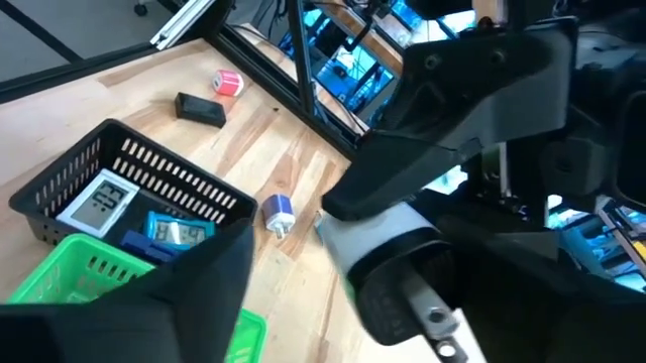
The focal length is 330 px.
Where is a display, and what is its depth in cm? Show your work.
Position in the image: (97, 207)
Edges: (82, 190), (117, 219)
Size in pixels = √((117 - 82)² + (219 - 190)²) = 45 px
Actual size ≈ 3.6 cm
Distance = focal length · actual size / size in pixels = 330 · 3.6 / 45 = 26.4 cm
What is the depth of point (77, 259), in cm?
21.8
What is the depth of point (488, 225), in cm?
12.4
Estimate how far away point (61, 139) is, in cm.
30.2
